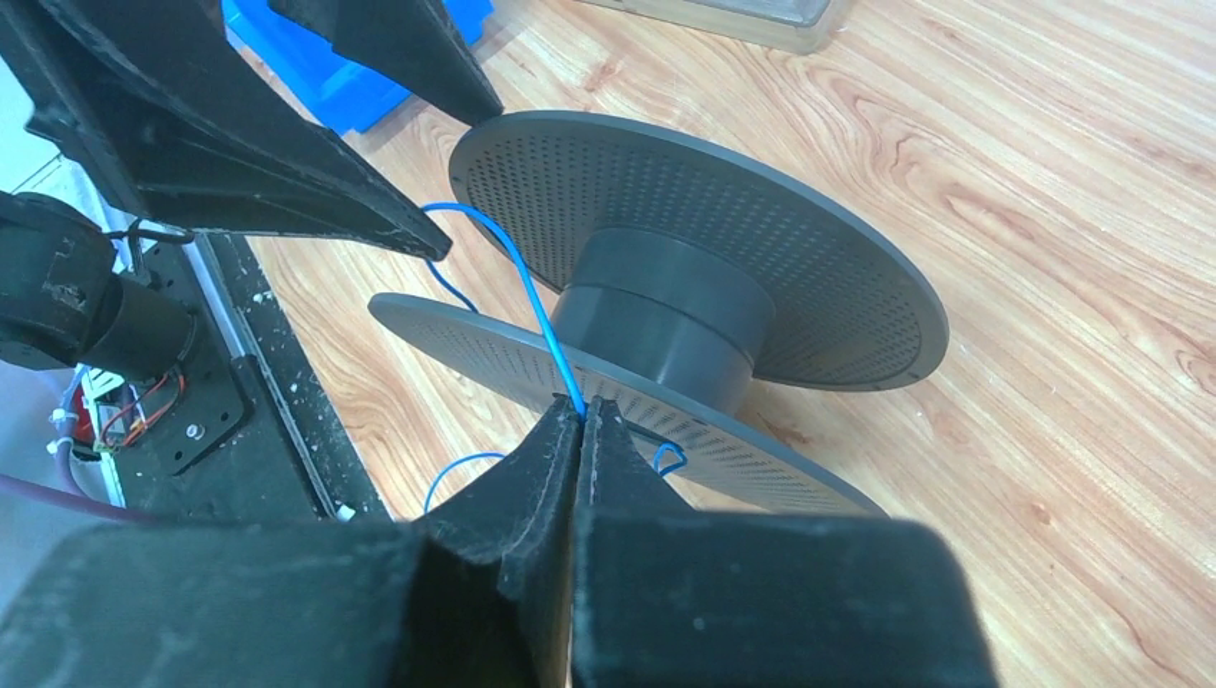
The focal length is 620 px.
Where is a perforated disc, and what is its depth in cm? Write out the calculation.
Position in the image: (568, 172)
Opposite edges: (461, 141), (944, 350)
Apparent size = sqrt((944 - 461)**2 + (350 - 141)**2) = 526 px
Physical size ~ 16.2 cm
Distance = focal length * physical size / apparent size = 620 * 16.2 / 526 = 19.1 cm
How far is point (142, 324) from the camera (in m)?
0.40
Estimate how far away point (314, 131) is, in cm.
14.2
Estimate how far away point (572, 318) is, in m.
0.21
